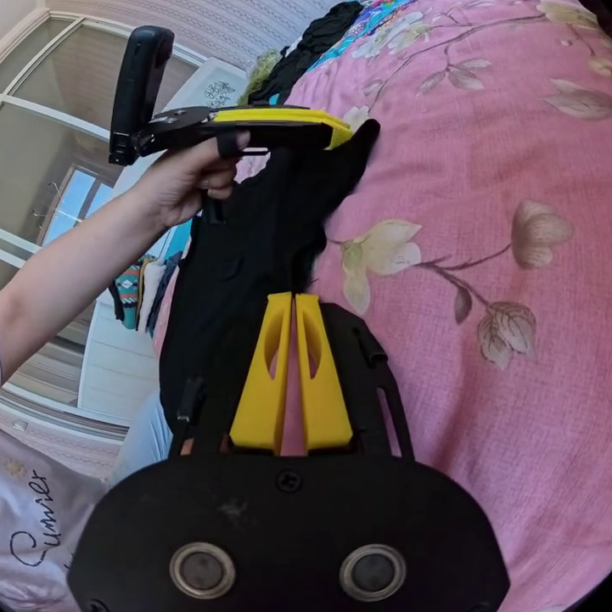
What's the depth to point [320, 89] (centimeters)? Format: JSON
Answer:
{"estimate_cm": 32.7}
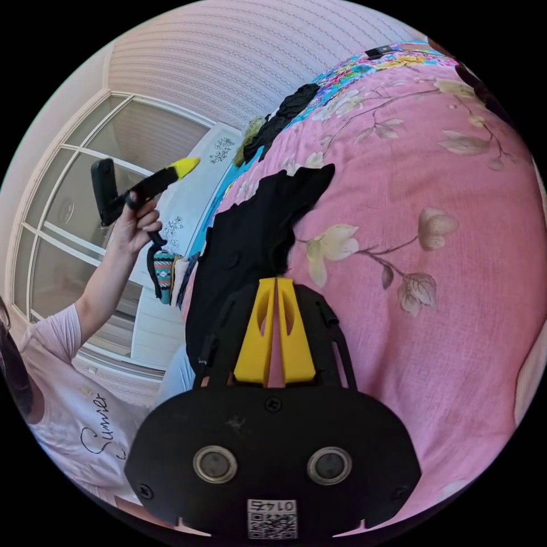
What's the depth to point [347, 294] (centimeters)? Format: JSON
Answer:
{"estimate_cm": 11.3}
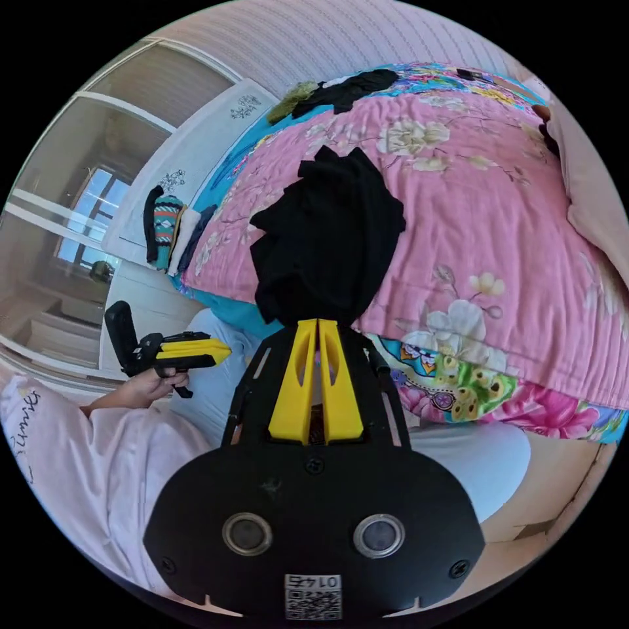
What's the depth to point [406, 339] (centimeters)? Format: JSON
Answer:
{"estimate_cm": 22.2}
